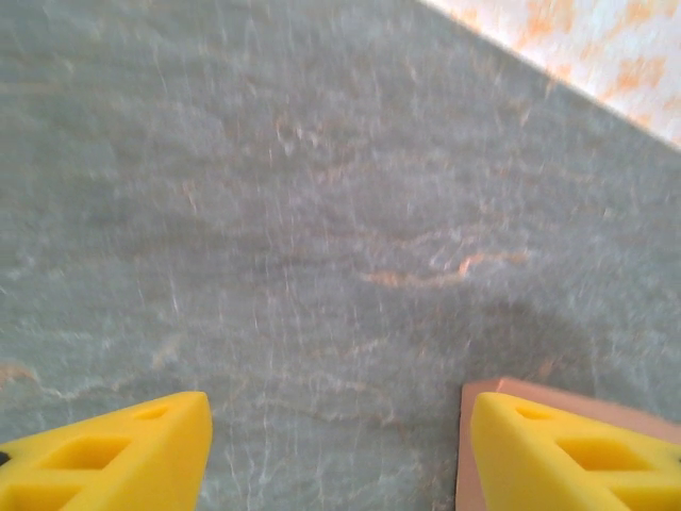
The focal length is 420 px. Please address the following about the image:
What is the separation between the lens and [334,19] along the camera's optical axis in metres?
0.380

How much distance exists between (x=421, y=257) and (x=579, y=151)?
265mm

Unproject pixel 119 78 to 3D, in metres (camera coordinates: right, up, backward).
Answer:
(-0.149, 0.123, -0.287)

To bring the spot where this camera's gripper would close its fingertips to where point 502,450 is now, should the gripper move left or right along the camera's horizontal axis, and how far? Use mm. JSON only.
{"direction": "right", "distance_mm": 30}

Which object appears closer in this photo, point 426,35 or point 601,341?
point 601,341

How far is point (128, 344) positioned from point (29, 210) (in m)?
0.098

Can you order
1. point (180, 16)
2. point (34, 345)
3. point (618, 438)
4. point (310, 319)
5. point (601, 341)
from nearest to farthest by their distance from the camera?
point (618, 438) < point (34, 345) < point (310, 319) < point (180, 16) < point (601, 341)

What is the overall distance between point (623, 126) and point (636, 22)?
0.120 meters

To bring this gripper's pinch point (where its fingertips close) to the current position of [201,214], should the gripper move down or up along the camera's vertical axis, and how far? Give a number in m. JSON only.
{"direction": "up", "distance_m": 0.063}

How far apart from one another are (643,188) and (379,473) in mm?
459

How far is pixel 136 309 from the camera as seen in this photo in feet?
0.826

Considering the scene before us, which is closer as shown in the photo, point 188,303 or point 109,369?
point 109,369

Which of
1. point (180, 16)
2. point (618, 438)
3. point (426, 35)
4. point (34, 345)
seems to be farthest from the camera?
point (426, 35)

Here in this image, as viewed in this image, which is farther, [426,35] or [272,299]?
[426,35]

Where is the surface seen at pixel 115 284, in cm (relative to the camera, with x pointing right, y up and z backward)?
(-13.3, -1.7, -25.1)

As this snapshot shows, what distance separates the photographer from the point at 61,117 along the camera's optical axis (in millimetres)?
265

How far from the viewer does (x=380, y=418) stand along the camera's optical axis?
0.291 metres

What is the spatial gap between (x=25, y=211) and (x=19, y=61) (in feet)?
0.337

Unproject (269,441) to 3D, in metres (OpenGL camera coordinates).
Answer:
(-0.041, -0.115, -0.260)

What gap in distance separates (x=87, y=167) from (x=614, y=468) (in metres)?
0.296

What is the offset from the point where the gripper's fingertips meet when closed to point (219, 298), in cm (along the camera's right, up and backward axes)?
(-7.6, 0.7, -17.9)

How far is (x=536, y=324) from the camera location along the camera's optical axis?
1.216 feet

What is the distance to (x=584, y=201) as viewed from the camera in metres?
0.445

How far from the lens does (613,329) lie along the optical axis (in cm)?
40.7

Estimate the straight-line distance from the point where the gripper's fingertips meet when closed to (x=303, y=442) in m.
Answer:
0.194

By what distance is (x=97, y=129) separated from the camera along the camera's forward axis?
0.892 ft

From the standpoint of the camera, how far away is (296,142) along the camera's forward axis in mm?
327
